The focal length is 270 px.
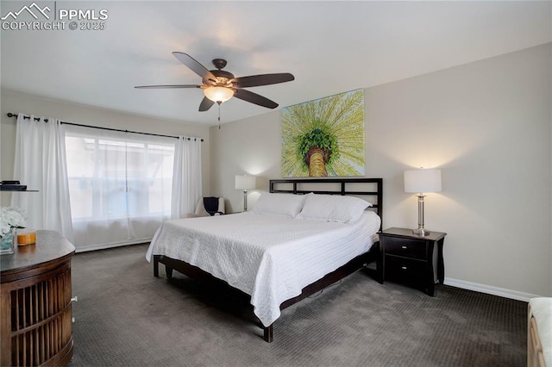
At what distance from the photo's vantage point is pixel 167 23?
7.14 ft

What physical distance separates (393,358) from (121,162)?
4.99 metres

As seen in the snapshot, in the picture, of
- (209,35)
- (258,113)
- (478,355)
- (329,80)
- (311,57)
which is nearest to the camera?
(478,355)

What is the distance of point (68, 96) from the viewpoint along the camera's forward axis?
13.2 feet

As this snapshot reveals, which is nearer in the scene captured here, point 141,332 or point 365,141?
point 141,332

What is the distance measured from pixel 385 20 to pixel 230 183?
170 inches

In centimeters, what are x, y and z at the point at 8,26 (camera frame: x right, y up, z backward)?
(-222, 130, -221)

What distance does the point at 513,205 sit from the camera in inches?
107

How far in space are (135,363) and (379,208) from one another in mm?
3088

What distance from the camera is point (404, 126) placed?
3443 millimetres

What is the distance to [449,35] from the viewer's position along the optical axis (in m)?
2.40

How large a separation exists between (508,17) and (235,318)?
3368mm

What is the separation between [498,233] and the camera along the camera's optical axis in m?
2.80

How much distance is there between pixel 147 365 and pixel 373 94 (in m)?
3.79

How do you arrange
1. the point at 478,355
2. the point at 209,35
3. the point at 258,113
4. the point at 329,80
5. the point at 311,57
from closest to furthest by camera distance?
the point at 478,355
the point at 209,35
the point at 311,57
the point at 329,80
the point at 258,113

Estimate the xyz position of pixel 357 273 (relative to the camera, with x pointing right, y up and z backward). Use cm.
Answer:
(106, -118, -349)

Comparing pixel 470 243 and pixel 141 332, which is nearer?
pixel 141 332

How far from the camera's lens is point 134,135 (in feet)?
16.5

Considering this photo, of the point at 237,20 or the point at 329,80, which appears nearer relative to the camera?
the point at 237,20

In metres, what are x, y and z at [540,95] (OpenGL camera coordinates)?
(2.55, 0.85, -2.57)

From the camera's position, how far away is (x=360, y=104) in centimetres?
379

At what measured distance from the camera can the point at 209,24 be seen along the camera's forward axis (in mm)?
2188

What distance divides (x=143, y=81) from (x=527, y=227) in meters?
4.58
